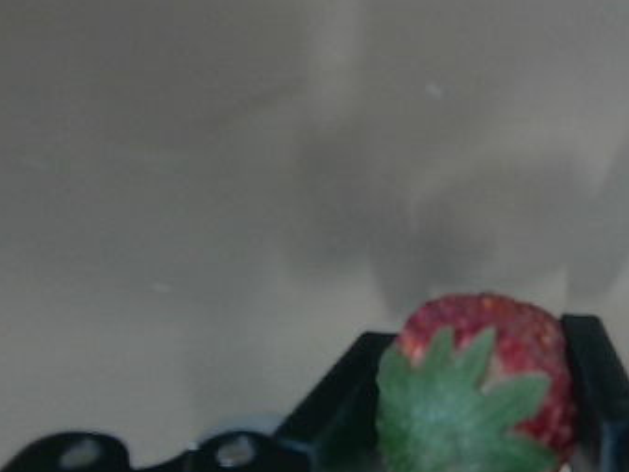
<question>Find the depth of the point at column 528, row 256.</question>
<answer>In this image, the depth of the point at column 528, row 256 is roughly 15.4 cm.</answer>
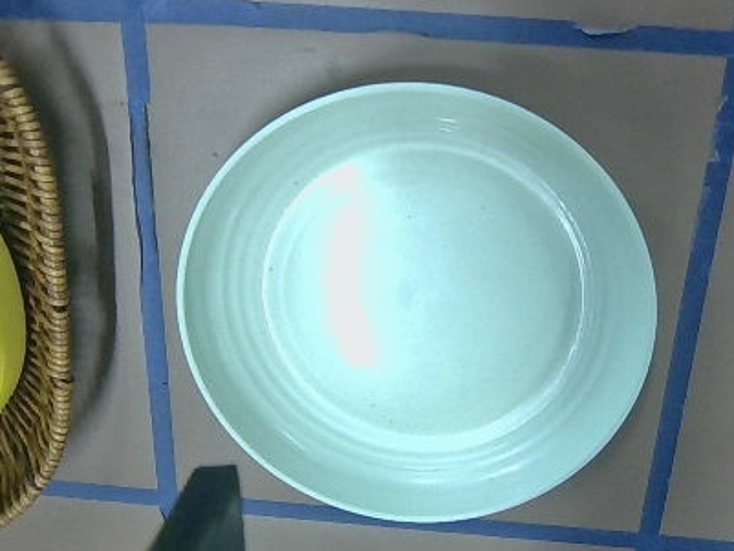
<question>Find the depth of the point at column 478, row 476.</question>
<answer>In this image, the depth of the point at column 478, row 476 is roughly 38.3 cm.</answer>
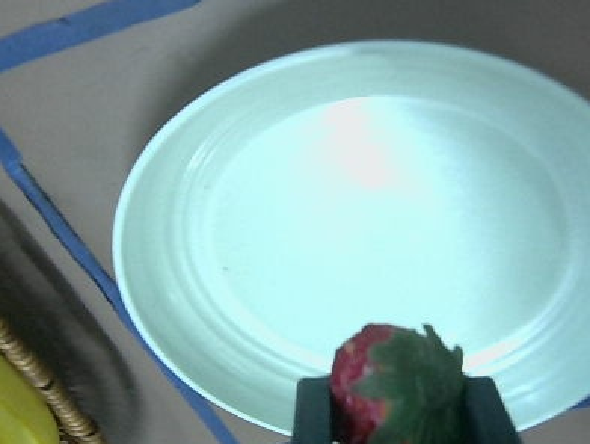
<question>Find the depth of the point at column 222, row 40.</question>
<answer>In this image, the depth of the point at column 222, row 40 is roughly 22.5 cm.</answer>
